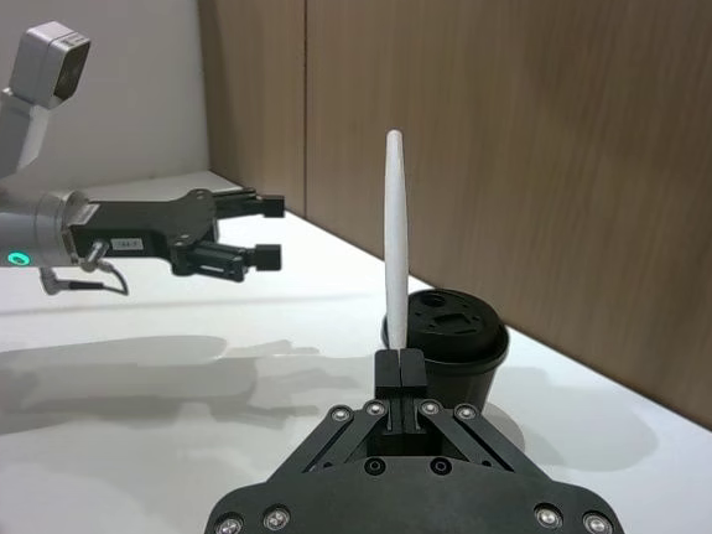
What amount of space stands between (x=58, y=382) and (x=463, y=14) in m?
0.495

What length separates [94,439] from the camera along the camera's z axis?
0.368m

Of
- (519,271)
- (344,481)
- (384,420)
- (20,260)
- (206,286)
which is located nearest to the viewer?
(344,481)

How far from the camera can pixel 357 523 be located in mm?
104

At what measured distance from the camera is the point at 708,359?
382mm

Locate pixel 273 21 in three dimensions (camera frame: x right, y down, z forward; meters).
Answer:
(-0.116, -0.342, 0.670)

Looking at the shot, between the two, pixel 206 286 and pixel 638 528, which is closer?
pixel 638 528

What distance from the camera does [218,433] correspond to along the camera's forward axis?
37.6 cm

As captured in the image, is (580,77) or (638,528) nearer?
(638,528)

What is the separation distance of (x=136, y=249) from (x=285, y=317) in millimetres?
194

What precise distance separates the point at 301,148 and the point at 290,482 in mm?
638

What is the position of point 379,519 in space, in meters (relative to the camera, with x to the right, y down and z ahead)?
(0.005, 0.054, 0.105)

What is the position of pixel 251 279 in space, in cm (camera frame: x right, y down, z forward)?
(-12.6, 1.5, 59.6)

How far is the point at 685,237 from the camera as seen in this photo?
36.9 centimetres

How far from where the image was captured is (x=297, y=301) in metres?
0.551

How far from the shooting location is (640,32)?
13.85 inches

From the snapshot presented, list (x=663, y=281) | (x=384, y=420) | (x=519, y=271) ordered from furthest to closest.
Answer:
1. (x=519, y=271)
2. (x=663, y=281)
3. (x=384, y=420)

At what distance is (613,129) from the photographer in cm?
38.6

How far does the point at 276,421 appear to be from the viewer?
389 mm

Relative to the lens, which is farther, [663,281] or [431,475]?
[663,281]

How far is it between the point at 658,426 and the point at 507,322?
0.560 ft

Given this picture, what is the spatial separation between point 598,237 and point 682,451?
0.594ft

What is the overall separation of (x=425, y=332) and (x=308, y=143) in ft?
1.479
